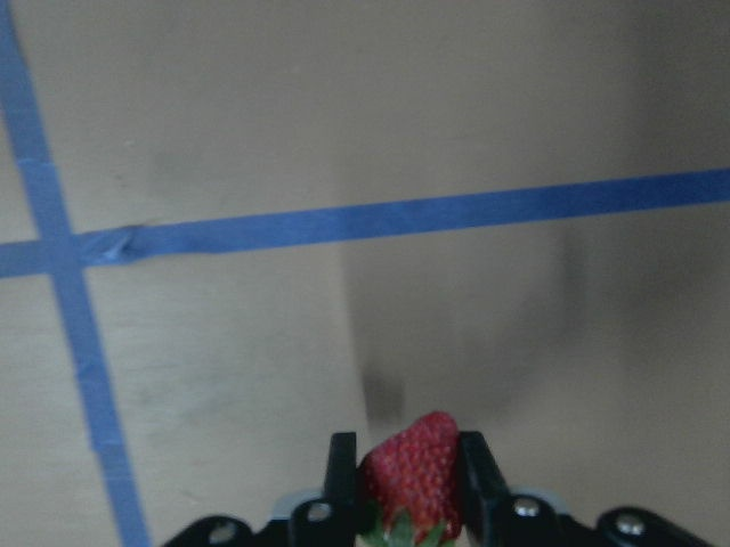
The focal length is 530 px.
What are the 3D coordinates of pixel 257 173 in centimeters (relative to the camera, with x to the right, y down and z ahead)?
(-3.1, -2.9, 15.0)

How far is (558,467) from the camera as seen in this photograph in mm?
180

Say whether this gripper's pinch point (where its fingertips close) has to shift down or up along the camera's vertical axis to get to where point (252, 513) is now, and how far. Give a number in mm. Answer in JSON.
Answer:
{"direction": "down", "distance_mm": 22}

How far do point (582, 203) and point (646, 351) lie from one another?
5.5 centimetres

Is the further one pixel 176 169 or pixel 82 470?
pixel 82 470

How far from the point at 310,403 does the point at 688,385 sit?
0.125 m

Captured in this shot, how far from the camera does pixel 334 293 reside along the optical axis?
0.160 m

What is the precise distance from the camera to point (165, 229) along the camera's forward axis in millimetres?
152

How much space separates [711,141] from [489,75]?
0.069 metres

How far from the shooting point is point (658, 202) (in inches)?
6.25

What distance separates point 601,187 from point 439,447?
0.293ft

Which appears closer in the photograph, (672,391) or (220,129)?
(220,129)

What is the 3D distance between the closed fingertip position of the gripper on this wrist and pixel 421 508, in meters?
0.025

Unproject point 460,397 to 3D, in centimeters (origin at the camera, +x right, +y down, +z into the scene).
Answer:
(3.0, 3.9, 17.1)

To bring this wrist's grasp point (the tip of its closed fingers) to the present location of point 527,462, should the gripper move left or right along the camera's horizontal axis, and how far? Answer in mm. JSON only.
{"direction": "right", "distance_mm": 42}

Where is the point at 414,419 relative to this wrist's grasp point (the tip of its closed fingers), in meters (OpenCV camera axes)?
(0.003, -0.011, 0.012)

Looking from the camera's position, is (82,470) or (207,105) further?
(82,470)

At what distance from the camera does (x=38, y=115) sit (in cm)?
14.3

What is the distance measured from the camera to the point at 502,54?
145mm

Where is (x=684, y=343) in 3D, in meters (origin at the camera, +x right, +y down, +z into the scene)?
(0.103, 0.022, 0.171)

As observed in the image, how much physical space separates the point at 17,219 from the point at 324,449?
0.114 metres

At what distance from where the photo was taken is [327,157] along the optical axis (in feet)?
0.492

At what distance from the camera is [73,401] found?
164mm

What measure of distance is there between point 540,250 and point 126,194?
0.122 m

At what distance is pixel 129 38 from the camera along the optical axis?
5.47 inches
